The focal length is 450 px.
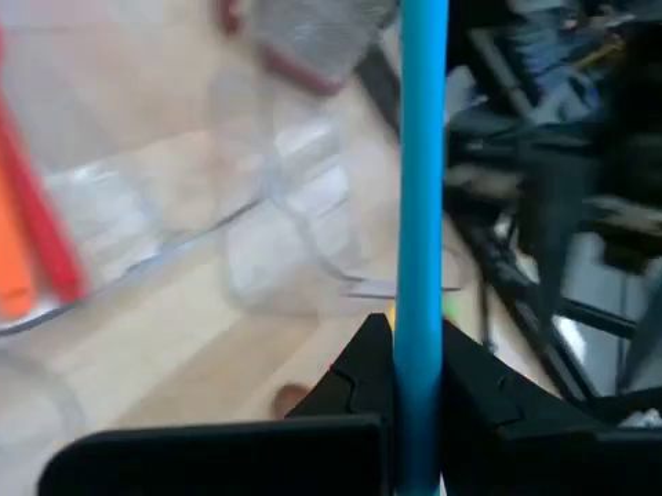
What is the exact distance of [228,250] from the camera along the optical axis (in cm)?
34.7

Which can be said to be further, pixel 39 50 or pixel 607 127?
pixel 39 50

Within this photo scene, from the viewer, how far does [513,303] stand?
0.60 metres

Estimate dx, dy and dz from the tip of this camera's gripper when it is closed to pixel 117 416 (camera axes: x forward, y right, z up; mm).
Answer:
(148, -137, -74)

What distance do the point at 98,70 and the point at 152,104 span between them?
0.04m

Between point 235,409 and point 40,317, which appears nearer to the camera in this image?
point 40,317

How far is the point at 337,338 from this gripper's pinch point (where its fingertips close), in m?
0.28

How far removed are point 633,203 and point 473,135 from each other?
7.4 cm

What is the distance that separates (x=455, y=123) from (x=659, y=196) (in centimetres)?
9.1

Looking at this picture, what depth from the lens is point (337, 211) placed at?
44.7cm

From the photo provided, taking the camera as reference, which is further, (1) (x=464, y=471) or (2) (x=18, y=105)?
(2) (x=18, y=105)

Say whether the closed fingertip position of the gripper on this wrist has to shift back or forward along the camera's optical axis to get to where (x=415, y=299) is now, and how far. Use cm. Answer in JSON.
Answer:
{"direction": "back", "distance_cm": 3.3}

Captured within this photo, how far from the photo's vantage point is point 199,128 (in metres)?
0.37

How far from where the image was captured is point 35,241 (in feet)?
0.84

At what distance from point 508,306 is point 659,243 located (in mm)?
445

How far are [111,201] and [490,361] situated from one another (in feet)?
0.94

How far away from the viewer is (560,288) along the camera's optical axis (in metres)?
0.15

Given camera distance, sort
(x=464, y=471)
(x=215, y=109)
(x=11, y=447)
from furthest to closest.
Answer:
1. (x=215, y=109)
2. (x=11, y=447)
3. (x=464, y=471)

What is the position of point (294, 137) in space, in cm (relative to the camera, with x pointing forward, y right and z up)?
(44.7, -3.5, 11.0)

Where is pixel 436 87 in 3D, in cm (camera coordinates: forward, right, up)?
(7.8, 1.9, 2.8)

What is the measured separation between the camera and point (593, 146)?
0.586 feet

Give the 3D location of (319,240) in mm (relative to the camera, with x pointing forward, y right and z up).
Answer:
(415, -10, 7)

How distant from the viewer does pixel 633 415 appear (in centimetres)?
56.5

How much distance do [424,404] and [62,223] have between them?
0.27 metres

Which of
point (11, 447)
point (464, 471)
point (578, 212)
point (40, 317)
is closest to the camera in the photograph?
point (464, 471)

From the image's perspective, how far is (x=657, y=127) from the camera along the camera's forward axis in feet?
0.54

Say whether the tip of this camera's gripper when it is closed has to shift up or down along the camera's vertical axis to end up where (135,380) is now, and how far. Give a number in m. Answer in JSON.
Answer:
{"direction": "down", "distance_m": 0.058}
